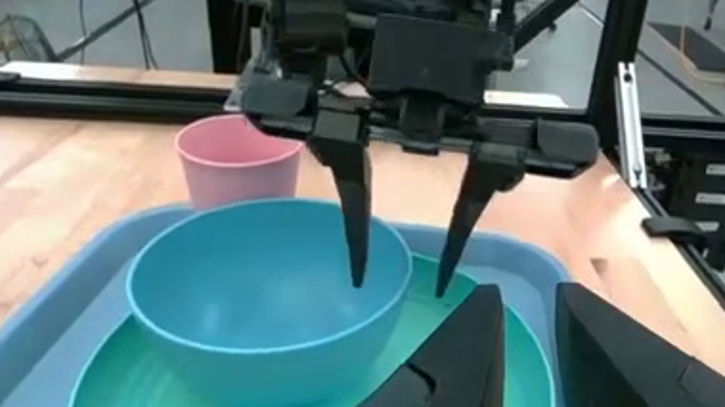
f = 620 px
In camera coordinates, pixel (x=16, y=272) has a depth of 49.5 cm.
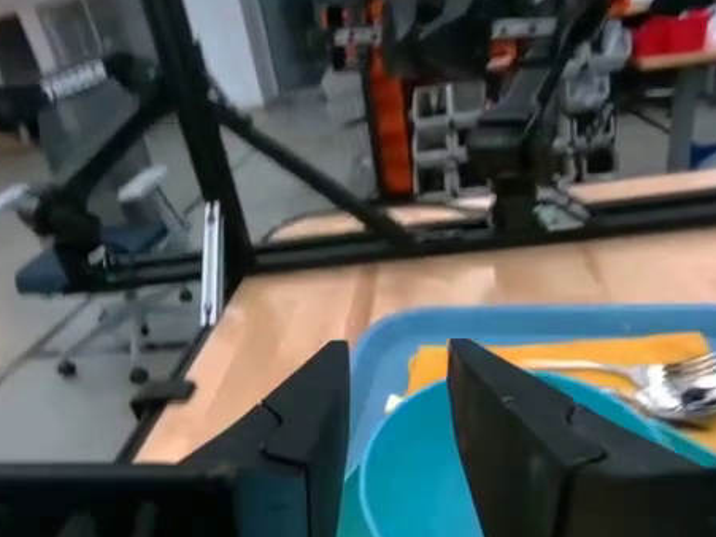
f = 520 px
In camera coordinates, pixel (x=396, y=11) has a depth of 37.4 cm.
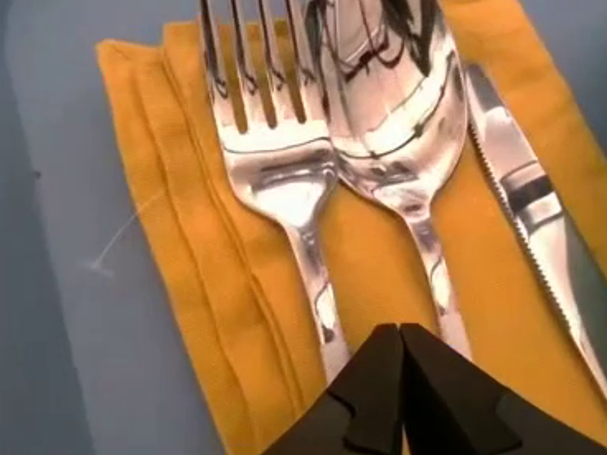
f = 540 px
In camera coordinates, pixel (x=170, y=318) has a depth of 12.1 cm.
